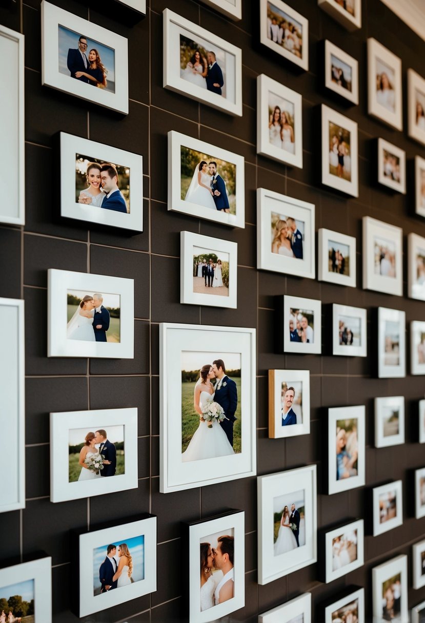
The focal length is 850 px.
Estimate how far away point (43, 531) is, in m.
1.697
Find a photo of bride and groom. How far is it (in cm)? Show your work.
Pixel: (210, 405)
Opposite edges: (208, 457), (210, 352)
Apparent span = sqrt((210 - 208)**2 + (457 - 352)**2) = 105 px
Physical span ~ 24.6 cm
Depth = focal length * physical span / apparent span = 850 * 24.6 / 105 = 199.1 cm
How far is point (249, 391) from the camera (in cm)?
210.1
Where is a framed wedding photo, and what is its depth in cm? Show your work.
Pixel: (205, 405)
Opposite edges: (203, 484), (208, 326)
Apparent span = sqrt((208 - 203)**2 + (484 - 326)**2) = 158 px
Physical span ~ 37.0 cm
Depth = focal length * physical span / apparent span = 850 * 37.0 / 158 = 199.1 cm
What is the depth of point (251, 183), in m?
2.175
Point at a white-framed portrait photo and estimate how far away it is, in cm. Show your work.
Pixel: (201, 65)
Opposite edges: (162, 12), (241, 116)
Apparent span = sqrt((241 - 162)**2 + (116 - 12)**2) = 131 px
Physical span ~ 30.8 cm
Depth = focal length * physical span / apparent span = 850 * 30.8 / 131 = 199.8 cm
